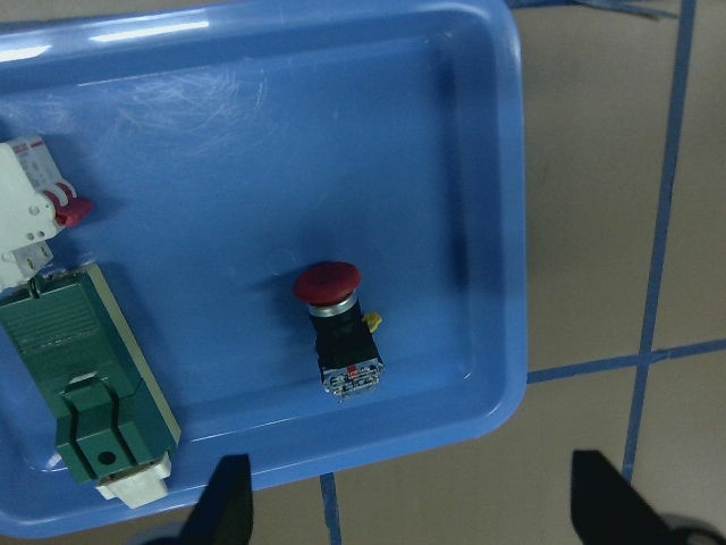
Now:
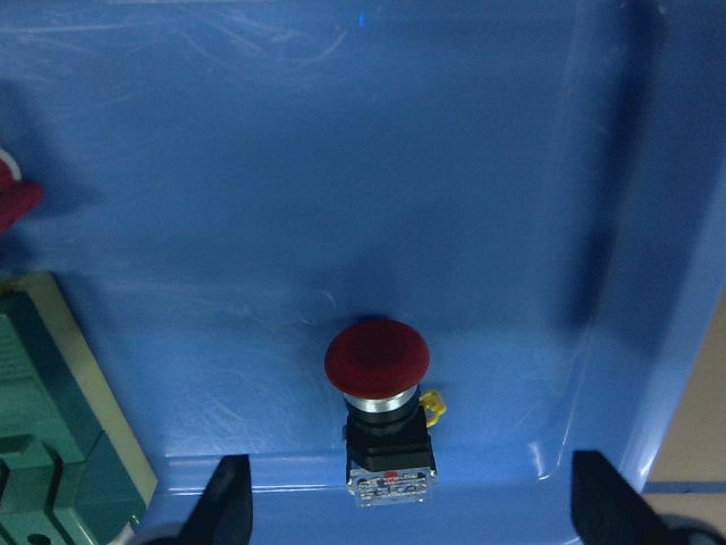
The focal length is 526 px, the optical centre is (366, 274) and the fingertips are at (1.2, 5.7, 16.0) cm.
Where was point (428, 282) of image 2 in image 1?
[352, 231]
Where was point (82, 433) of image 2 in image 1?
[130, 374]
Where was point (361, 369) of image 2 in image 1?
[317, 285]
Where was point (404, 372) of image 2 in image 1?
[345, 283]
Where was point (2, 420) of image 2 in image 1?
[75, 368]
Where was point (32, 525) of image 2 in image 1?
[101, 443]
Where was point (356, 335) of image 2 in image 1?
[311, 272]
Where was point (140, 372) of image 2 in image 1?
[162, 334]
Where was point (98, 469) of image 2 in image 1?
[143, 403]
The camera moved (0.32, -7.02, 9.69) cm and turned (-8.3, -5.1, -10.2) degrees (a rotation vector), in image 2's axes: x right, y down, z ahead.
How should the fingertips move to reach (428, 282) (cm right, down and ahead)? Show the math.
Same point in image 1: (352, 231)
Lens distortion: small
With the camera's turn undone = (352, 231) rotated by (8.3, 5.1, 10.2) degrees = (414, 155)
Shift in y = 155 - 282 = -127 px
Pixels from centre = 155 - 274 = -119 px
Depth = (focal length * move down - pixels from centre * move ahead) / shift = (526 * (-7.02) - (-119) * 9.69) / (-127) = (-3692.52 - (-1153.11)) / (-127) = -2539.41 / (-127) = 20.0 cm
Right of the camera = (x - centre x) * depth / focal length = (428 - 366) * 20.0 / 526 = 2.4 cm
Down from the camera = (y - centre y) * depth / focal length = (282 - 274) * 20.0 / 526 = 0.3 cm
From the fingertips = (right, down, depth) - fingertips = (2.4, 0.3, 20.0) - (1.2, 5.7, 16.0) = (1.2, -5.4, 4.0) cm
Between the fingers? no
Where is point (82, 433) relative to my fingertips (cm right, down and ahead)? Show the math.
Same point in image 1: (130, 374)
Lens distortion: small
With the camera's turn undone = (130, 374) rotated by (8.3, 5.1, 10.2) degrees = (180, 258)
Shift in y = 258 - 433 = -175 px
Pixels from centre = 258 - 274 = -16 px
Depth = (focal length * move down - pixels from centre * move ahead) / shift = (526 * (-7.02) - (-16) * 9.69) / (-175) = (-3692.52 - (-155.04)) / (-175) = -3537.48 / (-175) = 20.2 cm
Right of the camera = (x - centre x) * depth / focal length = (82 - 366) * 20.2 / 526 = -10.9 cm
Down from the camera = (y - centre y) * depth / focal length = (433 - 274) * 20.2 / 526 = 6.1 cm
From the fingertips = (right, down, depth) - fingertips = (-10.9, 6.1, 20.2) - (1.2, 5.7, 16.0) = (-12.1, 0.4, 4.2) cm
Between the fingers? no
